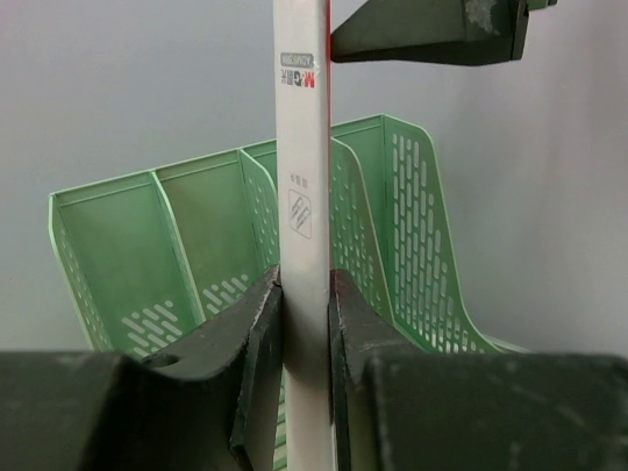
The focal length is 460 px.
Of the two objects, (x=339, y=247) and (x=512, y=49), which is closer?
(x=512, y=49)

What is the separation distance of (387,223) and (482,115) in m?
0.16

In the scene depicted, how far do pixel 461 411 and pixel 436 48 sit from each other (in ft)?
0.62

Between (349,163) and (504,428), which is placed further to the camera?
(349,163)

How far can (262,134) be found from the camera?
64.0cm

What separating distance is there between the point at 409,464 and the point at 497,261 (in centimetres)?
57.4

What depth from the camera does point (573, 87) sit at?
1.396 feet

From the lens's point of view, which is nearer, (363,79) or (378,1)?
(378,1)

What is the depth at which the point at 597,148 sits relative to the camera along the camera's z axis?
1.431 ft

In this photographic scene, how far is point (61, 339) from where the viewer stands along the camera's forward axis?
0.49m

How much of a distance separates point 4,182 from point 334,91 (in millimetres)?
385

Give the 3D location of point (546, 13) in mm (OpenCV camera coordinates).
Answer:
(216, -207, 412)

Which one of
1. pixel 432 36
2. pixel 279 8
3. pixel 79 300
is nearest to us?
pixel 279 8

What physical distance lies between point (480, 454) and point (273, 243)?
1.325 feet

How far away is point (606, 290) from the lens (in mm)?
489

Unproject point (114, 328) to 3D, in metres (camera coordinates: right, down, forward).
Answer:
(-0.189, 0.088, 0.437)

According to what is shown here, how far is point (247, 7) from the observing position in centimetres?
56.5

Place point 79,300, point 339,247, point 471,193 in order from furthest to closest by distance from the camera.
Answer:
point 471,193 → point 339,247 → point 79,300

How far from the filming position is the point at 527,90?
1.482 ft

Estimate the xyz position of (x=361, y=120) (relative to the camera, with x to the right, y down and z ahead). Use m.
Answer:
(0.049, -0.120, 0.473)

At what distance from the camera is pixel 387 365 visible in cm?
3.4

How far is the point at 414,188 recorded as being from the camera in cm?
46.8

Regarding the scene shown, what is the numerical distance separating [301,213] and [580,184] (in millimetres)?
449
